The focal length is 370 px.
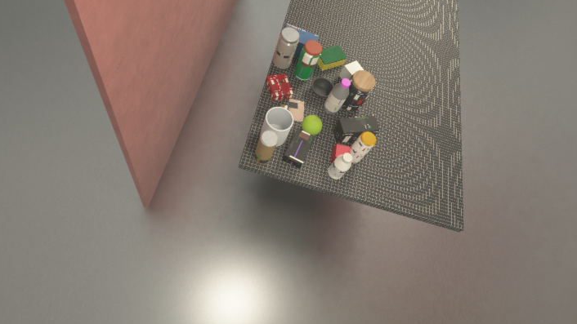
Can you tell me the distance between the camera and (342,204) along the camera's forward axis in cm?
198.7

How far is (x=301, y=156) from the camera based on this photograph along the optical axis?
1.164 m

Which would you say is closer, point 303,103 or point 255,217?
point 303,103

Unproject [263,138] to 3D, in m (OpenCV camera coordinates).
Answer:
(-0.070, -0.067, 1.051)

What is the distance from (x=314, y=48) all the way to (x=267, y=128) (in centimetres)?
32.4

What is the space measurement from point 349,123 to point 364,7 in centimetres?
67.2

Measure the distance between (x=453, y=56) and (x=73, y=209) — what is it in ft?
5.922

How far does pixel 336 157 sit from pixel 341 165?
67mm

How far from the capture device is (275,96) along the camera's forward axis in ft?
4.099

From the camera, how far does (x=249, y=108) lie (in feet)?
6.905

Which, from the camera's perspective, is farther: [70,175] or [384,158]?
[70,175]

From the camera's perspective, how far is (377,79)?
4.668ft

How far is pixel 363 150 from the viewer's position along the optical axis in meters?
1.153

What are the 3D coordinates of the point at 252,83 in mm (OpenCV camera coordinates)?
(-215, -465, 2181)

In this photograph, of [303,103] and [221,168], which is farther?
[221,168]

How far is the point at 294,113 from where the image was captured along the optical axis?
50.04 inches

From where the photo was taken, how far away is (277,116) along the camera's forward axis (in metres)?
1.185
